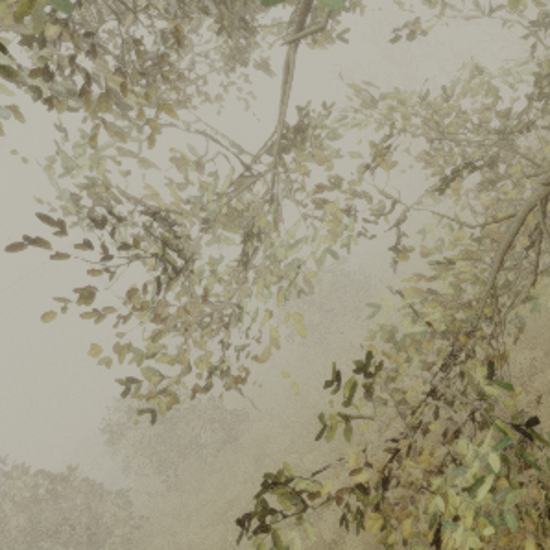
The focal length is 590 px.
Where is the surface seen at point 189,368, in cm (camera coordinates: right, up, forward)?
(-62, -73, 481)

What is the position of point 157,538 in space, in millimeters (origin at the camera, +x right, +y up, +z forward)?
(-2319, -5551, 13188)

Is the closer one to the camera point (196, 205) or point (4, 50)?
point (4, 50)

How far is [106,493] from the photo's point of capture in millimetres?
14327

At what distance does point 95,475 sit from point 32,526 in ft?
68.4

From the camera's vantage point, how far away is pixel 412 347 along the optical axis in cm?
407

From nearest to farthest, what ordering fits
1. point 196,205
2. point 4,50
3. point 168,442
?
point 4,50, point 196,205, point 168,442

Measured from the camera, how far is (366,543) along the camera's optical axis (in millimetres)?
6534

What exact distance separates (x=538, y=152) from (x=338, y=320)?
51.4 feet

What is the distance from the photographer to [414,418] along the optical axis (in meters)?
3.86

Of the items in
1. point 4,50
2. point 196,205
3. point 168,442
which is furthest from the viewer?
point 168,442

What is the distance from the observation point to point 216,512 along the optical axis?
39.1 ft

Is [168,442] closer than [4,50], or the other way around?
[4,50]

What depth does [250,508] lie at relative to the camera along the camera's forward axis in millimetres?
11115

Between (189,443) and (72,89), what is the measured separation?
1377cm

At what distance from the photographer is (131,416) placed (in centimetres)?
1567

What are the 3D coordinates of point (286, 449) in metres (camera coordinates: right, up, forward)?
(0.34, -3.57, 12.26)

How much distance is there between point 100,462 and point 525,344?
95.8 ft

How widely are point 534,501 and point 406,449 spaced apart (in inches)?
32.2

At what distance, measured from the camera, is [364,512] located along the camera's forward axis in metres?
4.18

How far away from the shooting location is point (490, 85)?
6.43m

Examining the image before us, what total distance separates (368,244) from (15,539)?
29871mm
